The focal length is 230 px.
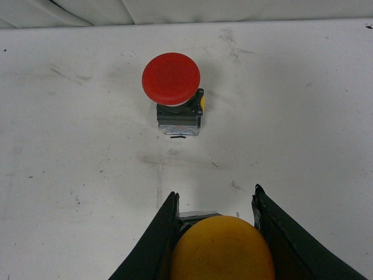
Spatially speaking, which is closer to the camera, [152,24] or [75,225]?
[75,225]

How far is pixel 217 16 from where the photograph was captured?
24.3 centimetres

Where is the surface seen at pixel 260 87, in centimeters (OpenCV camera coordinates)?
(7.1, -5.3, 22.5)

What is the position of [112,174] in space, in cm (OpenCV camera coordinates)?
(-6.8, 2.9, 21.0)

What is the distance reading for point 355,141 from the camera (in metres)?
0.203

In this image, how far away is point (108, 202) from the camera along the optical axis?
0.203m

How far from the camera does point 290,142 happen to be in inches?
8.16

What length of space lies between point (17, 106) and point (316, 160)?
0.974 ft

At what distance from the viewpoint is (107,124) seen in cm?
22.5

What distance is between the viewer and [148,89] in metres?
0.150

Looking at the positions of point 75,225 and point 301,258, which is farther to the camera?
point 75,225

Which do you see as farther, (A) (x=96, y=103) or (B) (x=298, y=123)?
(A) (x=96, y=103)

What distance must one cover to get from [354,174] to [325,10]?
0.537 feet

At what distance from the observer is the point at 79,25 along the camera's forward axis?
0.838 feet

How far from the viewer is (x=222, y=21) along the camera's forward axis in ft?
0.826

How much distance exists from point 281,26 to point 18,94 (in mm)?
288

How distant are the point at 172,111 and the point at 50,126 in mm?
137
